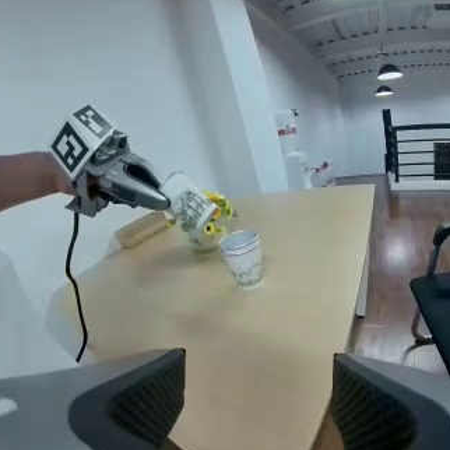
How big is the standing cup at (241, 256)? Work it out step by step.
Actual span ≈ 10.9 cm
Opposite edges: (238, 231), (245, 286)
Apparent span = sqrt((245 - 238)^2 + (286 - 231)^2) = 55 px
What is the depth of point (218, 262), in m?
0.533
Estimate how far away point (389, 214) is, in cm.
222.8
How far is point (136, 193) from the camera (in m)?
0.275
